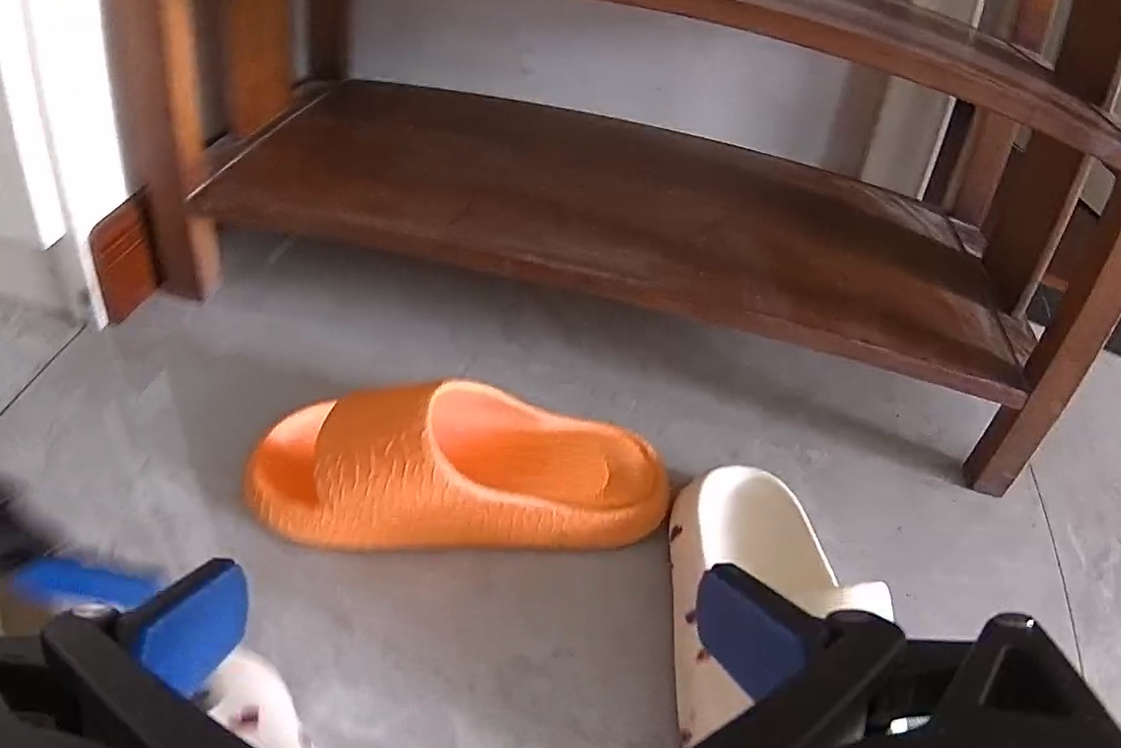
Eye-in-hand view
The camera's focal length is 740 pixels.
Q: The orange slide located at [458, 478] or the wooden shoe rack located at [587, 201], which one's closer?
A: the orange slide
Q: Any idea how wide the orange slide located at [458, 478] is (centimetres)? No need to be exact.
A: 10 cm
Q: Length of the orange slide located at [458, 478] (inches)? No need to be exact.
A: 10 in
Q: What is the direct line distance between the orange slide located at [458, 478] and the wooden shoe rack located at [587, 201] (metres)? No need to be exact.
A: 0.25 m
